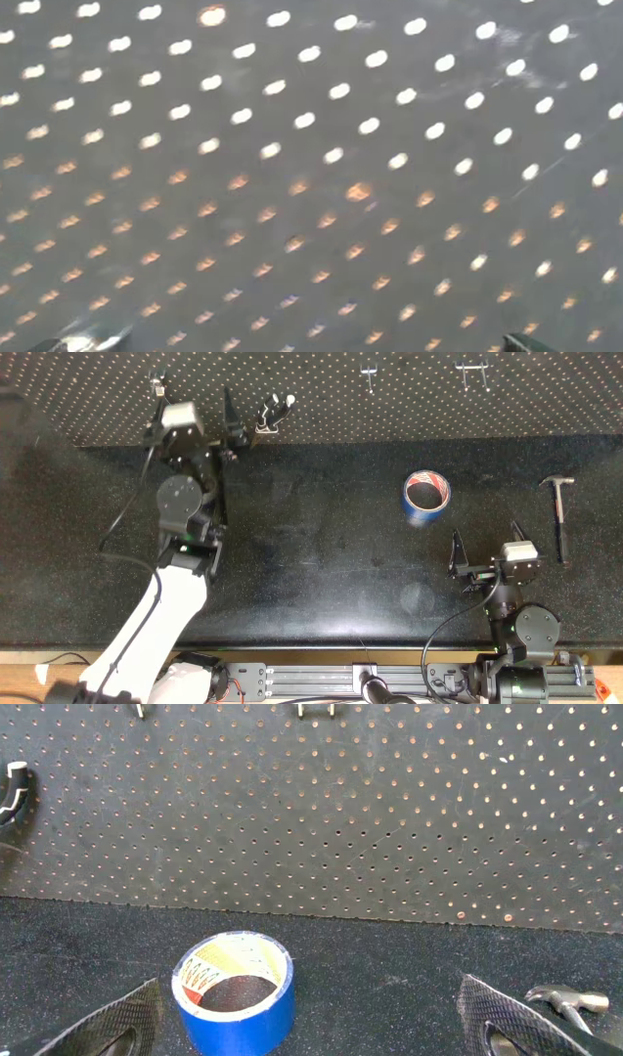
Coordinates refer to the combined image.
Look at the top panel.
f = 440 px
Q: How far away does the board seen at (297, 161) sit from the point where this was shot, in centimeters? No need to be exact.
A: Around 19 centimeters
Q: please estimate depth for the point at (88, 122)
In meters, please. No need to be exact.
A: Around 0.19 meters
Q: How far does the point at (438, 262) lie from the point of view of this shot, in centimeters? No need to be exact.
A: Around 20 centimeters
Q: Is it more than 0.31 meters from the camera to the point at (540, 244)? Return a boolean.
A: False
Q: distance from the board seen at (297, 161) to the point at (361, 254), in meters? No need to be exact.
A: Around 0.05 meters
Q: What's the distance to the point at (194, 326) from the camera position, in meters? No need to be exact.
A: Around 0.20 meters
